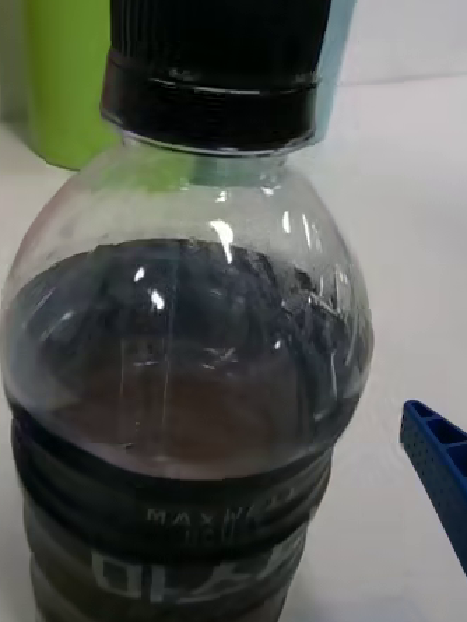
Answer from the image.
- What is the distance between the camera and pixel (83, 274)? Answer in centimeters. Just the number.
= 8.4
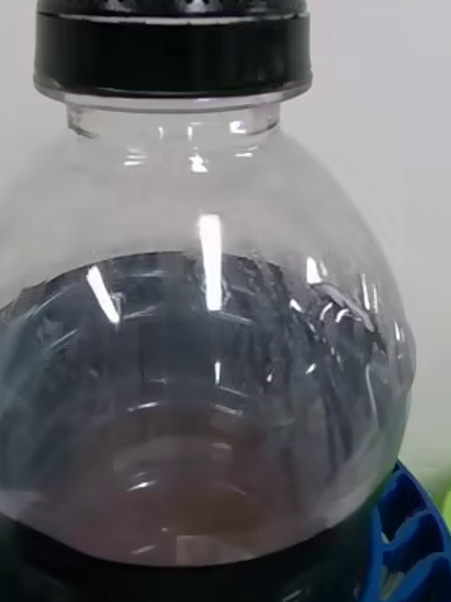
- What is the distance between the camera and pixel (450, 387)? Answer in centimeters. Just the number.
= 32.0
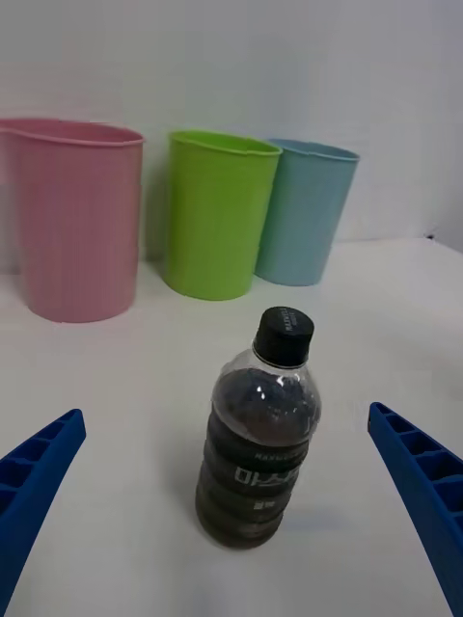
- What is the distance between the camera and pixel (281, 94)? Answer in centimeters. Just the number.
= 63.3
